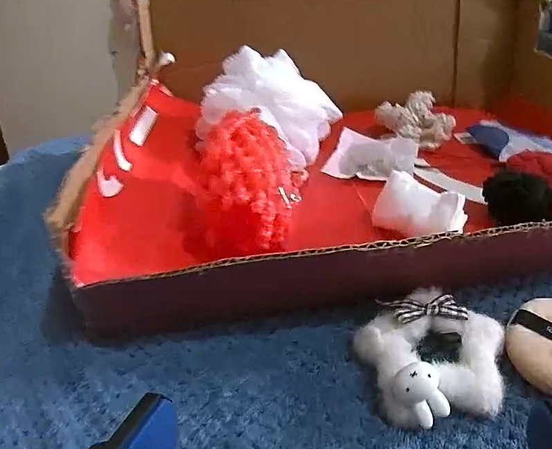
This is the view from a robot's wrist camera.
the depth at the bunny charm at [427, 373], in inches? Roughly 5.1 inches.
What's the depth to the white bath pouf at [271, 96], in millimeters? Roughly 277 millimeters from the viewpoint.
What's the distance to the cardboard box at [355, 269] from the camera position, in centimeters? 16.0 centimeters from the camera.
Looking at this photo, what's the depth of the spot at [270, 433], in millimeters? Estimated at 135 millimeters.
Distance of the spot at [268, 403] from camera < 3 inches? No.
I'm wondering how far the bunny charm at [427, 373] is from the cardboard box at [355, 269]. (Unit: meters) It comes to 0.048 meters.
